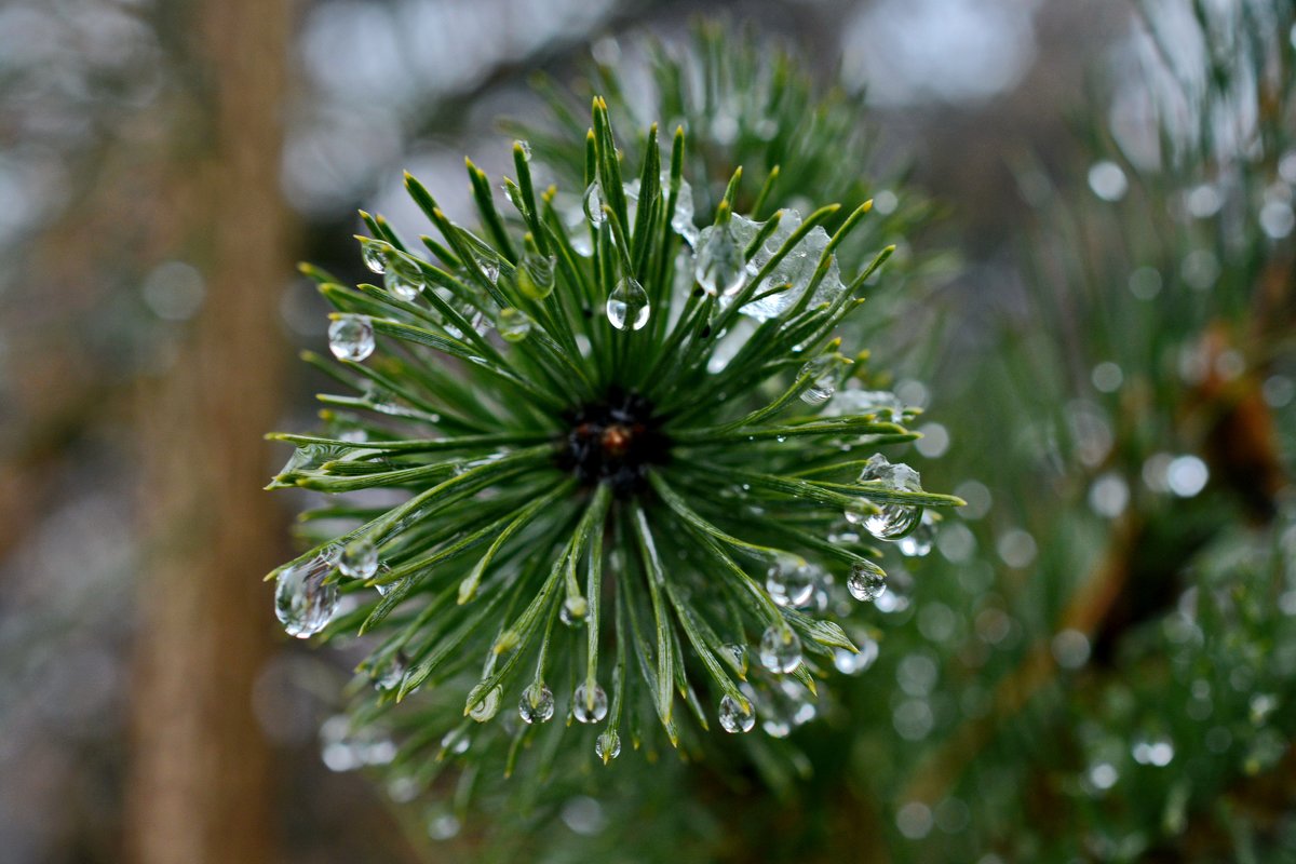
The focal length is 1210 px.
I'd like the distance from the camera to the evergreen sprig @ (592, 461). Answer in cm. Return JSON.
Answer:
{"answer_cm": 10.6}
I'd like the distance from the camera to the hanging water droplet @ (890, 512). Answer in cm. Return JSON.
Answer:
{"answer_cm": 9.5}
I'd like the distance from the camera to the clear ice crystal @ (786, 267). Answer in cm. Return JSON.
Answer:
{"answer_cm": 9.9}
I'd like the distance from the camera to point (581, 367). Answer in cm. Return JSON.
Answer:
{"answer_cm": 10.2}
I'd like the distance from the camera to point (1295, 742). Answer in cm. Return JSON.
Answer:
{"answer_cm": 13.0}
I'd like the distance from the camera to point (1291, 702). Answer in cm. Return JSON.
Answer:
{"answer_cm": 12.8}
